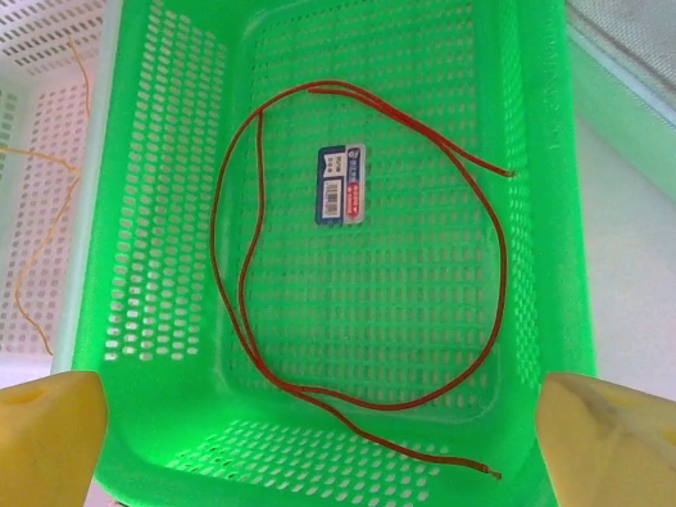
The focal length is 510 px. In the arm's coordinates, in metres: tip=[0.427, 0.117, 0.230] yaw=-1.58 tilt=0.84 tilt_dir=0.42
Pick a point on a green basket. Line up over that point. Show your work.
Green basket: pixel (429, 8)
Spot straight below the gripper: (478, 375)
Error right in the picture ≈ -0.013 m
Error up in the picture ≈ 0.237 m
Picture right, in the arm's axes = (cos(yaw), sin(yaw)) = (cos(-1.58), sin(-1.58)) = (-0.009, -1.000)
Picture up, in the arm's axes = (-sin(yaw), cos(yaw)) = (1.000, -0.009)
Move = error right × picture right + error up × picture up = -0.013 × (-0.009, -1.000) + 0.237 × (1.000, -0.009) = (0.237, 0.011) m
Target = tip + move = (0.427, 0.117) + (0.237, 0.011) = (0.664, 0.128) m
Distance to move = √(0.237² + 0.011²) = 0.237 m
Lined up already (within 0.02 m)? 0.237 ≥ 0.02, so no
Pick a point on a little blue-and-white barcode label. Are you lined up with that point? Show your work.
Little blue-and-white barcode label: pixel (340, 164)
Spot straight below the gripper: (478, 375)
Error right in the picture ≈ -0.079 m
Error up in the picture ≈ 0.134 m
Picture right, in the arm's axes = (cos(yaw), sin(yaw)) = (cos(-1.58), sin(-1.58)) = (-0.009, -1.000)
Picture up, in the arm's axes = (-sin(yaw), cos(yaw)) = (1.000, -0.009)
Move = error right × picture right + error up × picture up = -0.079 × (-0.009, -1.000) + 0.134 × (1.000, -0.009) = (0.135, 0.078) m
Target = tip + move = (0.427, 0.117) + (0.135, 0.078) = (0.562, 0.195) m
Distance to move = √(0.135² + 0.078²) = 0.156 m
Lined up (within 0.02 m)? 0.156 ≥ 0.02, so no
